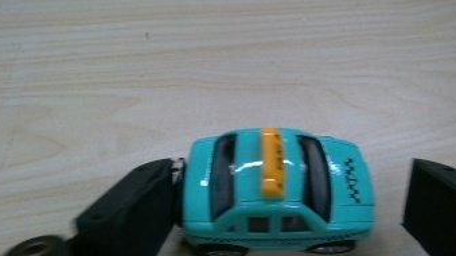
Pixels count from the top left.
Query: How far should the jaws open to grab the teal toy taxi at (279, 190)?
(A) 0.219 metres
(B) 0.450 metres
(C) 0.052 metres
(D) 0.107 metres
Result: C
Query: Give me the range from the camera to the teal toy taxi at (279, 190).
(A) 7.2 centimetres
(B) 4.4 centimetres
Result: A
